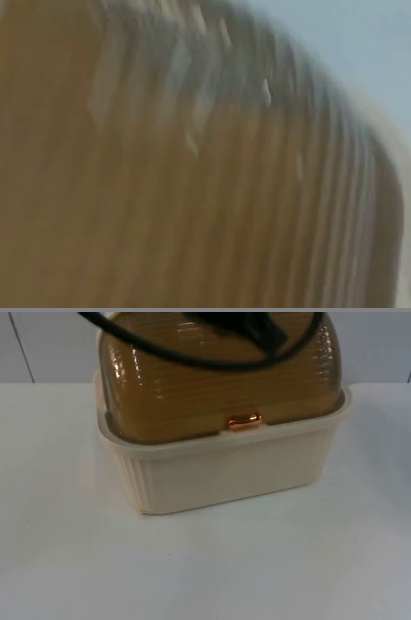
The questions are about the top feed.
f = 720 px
The estimated depth of the spot at (396, 21) from the camera is 509 mm.
The spot at (336, 8) appears at a camera distance of 528 mm.
In this image, the depth of the spot at (403, 97) is roughly 475 mm.
The estimated depth of the spot at (380, 106) from the camera is 476 mm.
distance from the spot at (405, 129) to the spot at (380, 106) is roughly 24 mm
Relative to the camera, the spot at (371, 55) sits at a depth of 499 mm.
The spot at (405, 129) is at a depth of 462 mm.
The estimated depth of the spot at (365, 81) from the camera is 489 mm.
